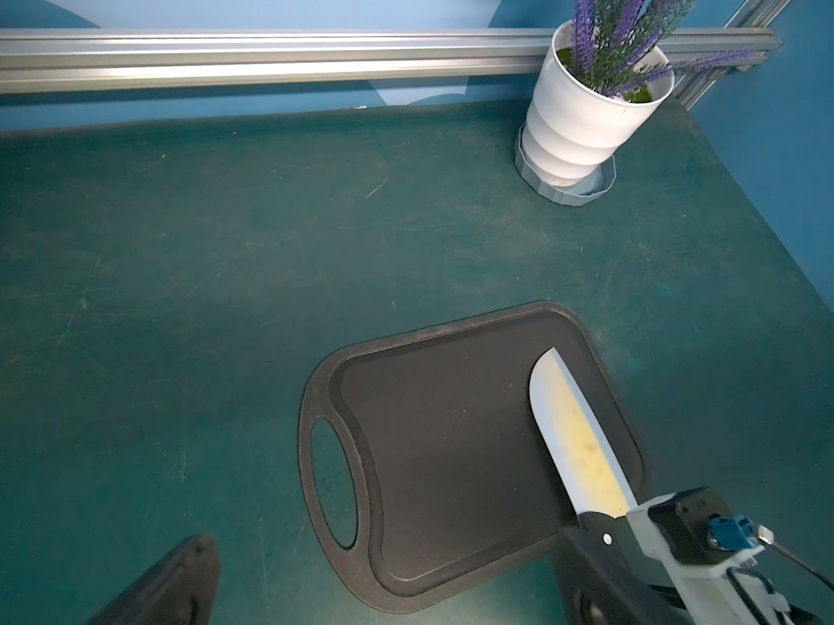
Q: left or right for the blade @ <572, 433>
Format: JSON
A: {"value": "right"}
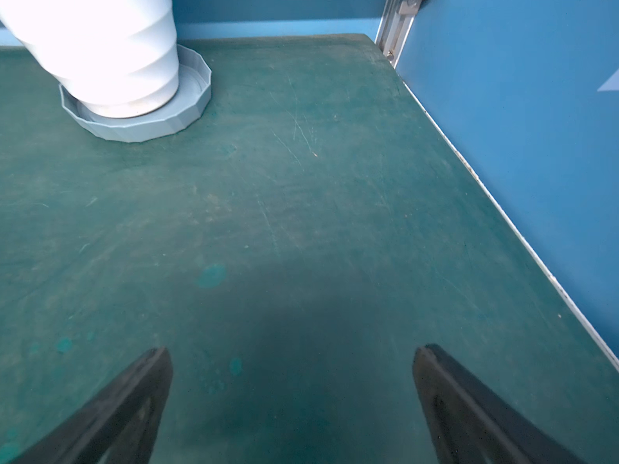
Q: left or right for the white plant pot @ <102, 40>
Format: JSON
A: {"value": "left"}
